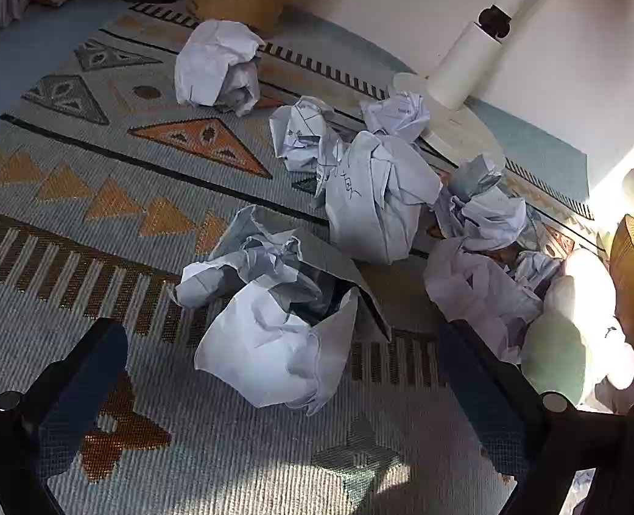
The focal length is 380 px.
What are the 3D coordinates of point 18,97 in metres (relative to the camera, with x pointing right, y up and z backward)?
(-0.174, 0.090, -0.152)

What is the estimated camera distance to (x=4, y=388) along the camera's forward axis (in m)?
0.091

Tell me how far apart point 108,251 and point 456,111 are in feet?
1.274

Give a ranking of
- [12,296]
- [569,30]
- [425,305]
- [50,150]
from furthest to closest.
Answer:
[569,30], [425,305], [50,150], [12,296]

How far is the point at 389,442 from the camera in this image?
153 mm

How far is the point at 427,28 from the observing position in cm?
37.9

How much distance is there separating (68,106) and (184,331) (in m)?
0.149

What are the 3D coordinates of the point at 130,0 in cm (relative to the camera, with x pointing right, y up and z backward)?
(-17.4, 24.2, -26.1)

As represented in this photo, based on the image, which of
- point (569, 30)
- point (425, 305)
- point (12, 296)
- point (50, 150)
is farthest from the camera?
point (569, 30)

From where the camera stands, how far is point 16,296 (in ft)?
0.359

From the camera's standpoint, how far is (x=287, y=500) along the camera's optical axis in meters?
0.121

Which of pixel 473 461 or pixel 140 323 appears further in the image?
pixel 473 461

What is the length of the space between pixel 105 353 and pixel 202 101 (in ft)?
0.520

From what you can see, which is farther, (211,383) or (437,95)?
(437,95)

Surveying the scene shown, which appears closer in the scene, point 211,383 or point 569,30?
point 211,383

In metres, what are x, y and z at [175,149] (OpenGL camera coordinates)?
(-0.077, 0.058, -0.189)

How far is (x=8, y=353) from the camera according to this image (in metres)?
0.098

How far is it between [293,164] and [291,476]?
0.503 feet

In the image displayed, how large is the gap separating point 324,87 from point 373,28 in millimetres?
158

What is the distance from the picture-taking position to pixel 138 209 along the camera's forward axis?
6.25 inches

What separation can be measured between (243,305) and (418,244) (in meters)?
0.157

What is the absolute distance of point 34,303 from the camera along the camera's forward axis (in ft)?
0.369

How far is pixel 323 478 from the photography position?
0.432 ft
